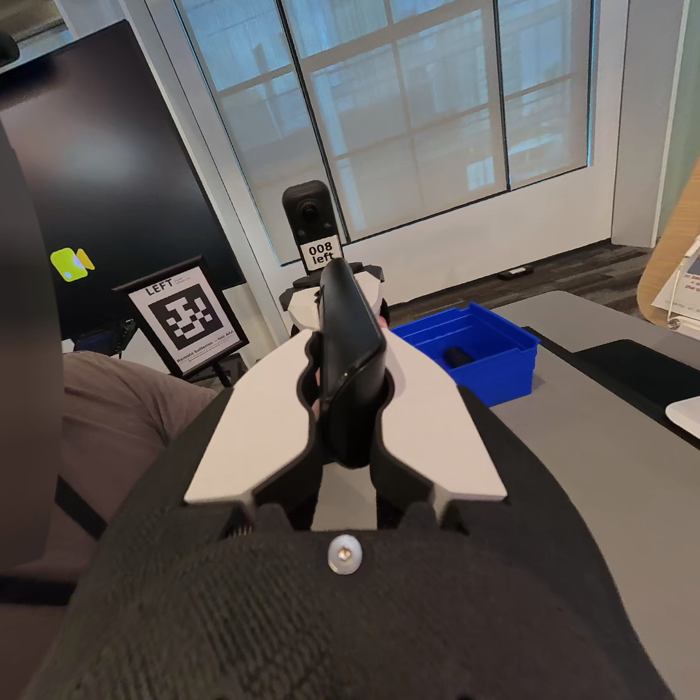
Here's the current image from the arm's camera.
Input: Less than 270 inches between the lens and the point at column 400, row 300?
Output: yes
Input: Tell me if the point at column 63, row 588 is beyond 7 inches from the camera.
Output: yes
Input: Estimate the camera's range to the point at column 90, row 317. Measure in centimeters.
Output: 147.0 centimeters
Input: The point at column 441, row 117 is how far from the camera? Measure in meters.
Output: 2.486 meters
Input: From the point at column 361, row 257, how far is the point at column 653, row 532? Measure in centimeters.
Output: 279.5 centimeters
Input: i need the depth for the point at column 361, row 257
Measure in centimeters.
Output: 285.5 centimeters
